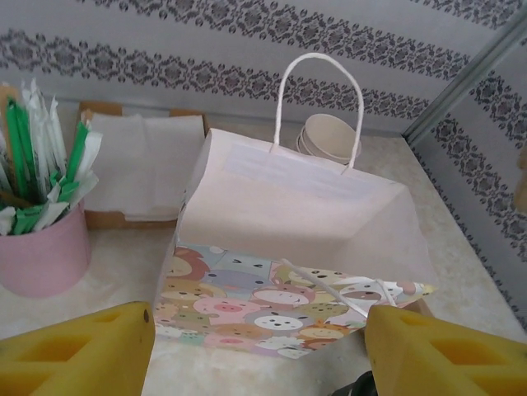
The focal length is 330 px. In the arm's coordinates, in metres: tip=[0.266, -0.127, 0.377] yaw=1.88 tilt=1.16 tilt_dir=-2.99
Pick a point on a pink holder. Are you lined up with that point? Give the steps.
Pink holder: pixel (43, 263)
Spot straight below the gripper: below the picture
Gap right in the picture ~ -0.138 m
Gap up in the picture ~ 0.123 m
Picture right, in the arm's axes = (cos(yaw), sin(yaw)) = (cos(1.88), sin(1.88)) = (-0.304, 0.953)
Picture up, in the arm's axes = (-sin(yaw), cos(yaw)) = (-0.953, -0.304)
Move = gap right * picture right + gap up * picture up = -0.138 * (-0.304, 0.953) + 0.123 * (-0.953, -0.304) = (-0.075, -0.169) m
Goal = tip + move = (0.266, -0.127) + (-0.075, -0.169) = (0.191, -0.296) m
Distance to move = sqrt((-0.075)**2 + (-0.169)**2) = 0.185 m
Lined up (within 0.02 m)? 0.185 >= 0.02, so no
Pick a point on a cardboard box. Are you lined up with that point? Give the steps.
Cardboard box: pixel (97, 220)
Spot straight below the gripper: below the picture
Gap right in the picture ~ -0.114 m
Gap up in the picture ~ 0.221 m
Picture right, in the arm's axes = (cos(yaw), sin(yaw)) = (cos(1.88), sin(1.88)) = (-0.304, 0.953)
Picture up, in the arm's axes = (-sin(yaw), cos(yaw)) = (-0.953, -0.304)
Move = gap right * picture right + gap up * picture up = -0.114 * (-0.304, 0.953) + 0.221 * (-0.953, -0.304) = (-0.176, -0.176) m
Goal = tip + move = (0.266, -0.127) + (-0.176, -0.176) = (0.090, -0.303) m
Distance to move = sqrt((-0.176)**2 + (-0.176)**2) = 0.249 m
Lined up (within 0.02 m)? 0.249 >= 0.02, so no
